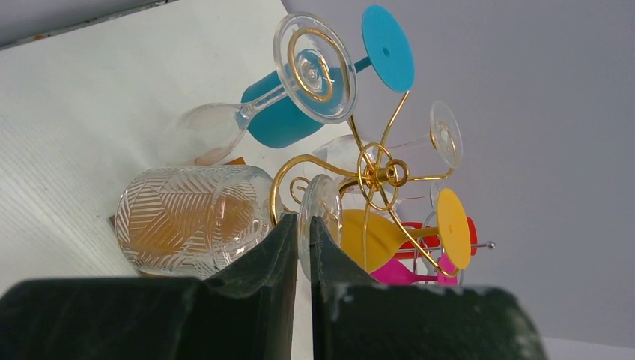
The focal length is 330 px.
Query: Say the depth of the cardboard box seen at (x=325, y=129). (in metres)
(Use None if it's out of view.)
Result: None
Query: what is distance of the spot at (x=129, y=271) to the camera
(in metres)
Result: approx. 0.404 m
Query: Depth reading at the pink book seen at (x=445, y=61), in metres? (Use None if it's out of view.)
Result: None
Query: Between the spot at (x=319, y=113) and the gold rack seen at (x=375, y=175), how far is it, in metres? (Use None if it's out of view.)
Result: approx. 0.092 m
